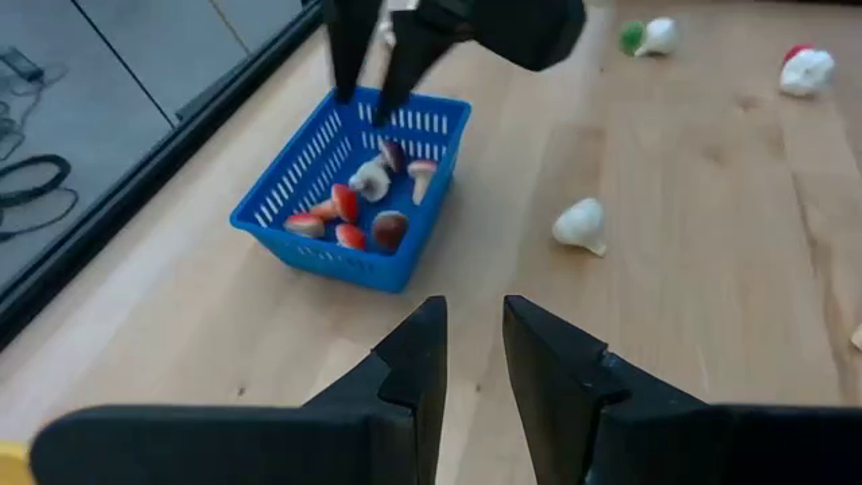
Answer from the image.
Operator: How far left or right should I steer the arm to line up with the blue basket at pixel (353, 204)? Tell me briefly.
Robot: Looks like 68 mm left.
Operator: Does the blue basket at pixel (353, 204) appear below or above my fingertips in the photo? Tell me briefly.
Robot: In the photo, the blue basket at pixel (353, 204) is above the fingertips.
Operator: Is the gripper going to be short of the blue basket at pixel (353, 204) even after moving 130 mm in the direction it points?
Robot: Yep
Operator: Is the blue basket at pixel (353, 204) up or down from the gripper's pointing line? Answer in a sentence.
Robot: It's down.
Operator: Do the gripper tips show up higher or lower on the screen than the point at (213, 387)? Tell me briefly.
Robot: In the shot, the gripper tips appear higher than the point at (213, 387).
